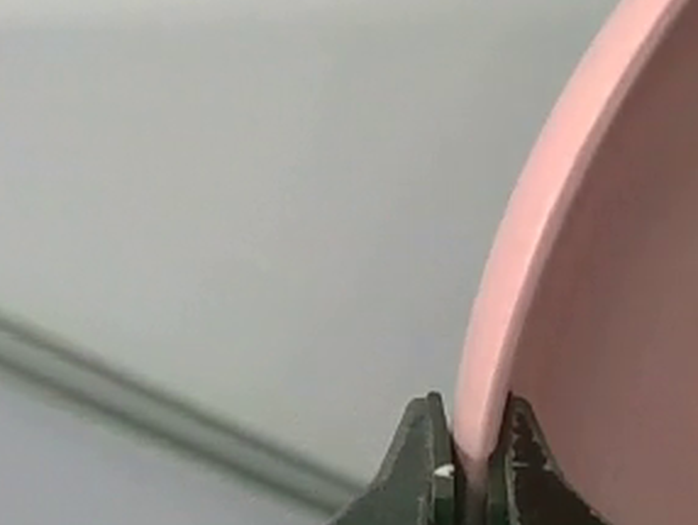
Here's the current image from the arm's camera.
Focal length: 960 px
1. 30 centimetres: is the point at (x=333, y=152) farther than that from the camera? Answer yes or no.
yes
